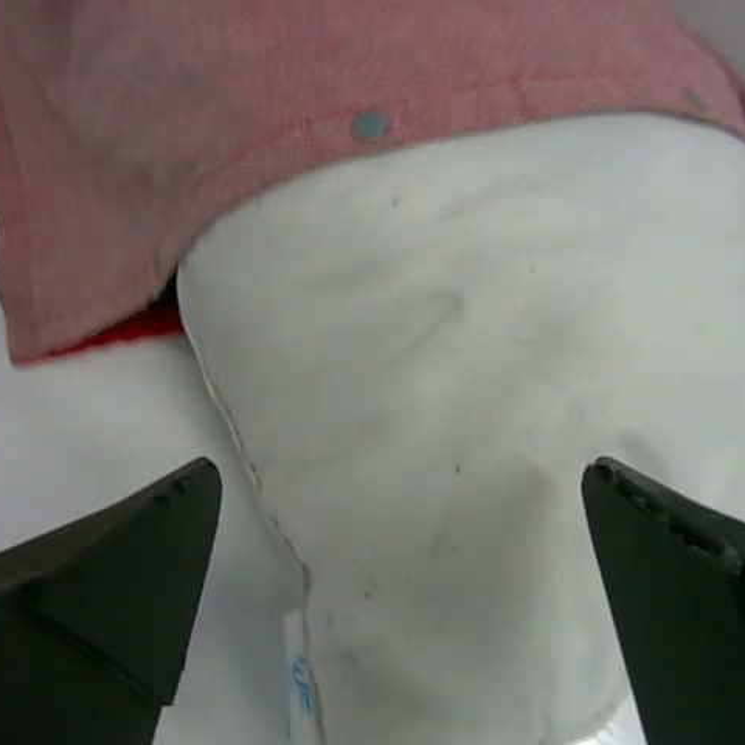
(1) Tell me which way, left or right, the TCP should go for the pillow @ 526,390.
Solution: right
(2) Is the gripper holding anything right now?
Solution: No, its two dark fingers are open and don't appear to be gripping anything.
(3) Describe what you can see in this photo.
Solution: A white, pillow-like object with small dark specks lies on a pale surface, with a small white tag with blue markings at its edge. A pinkish-red cloth with a round grey button or snap covers its top, and a bit of brighter red shows underneath on the left. Two dark gripper fingers come in from the lower left and right.
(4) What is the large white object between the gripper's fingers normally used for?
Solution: It looks like a pillow or cushion, which is normally used for resting on.
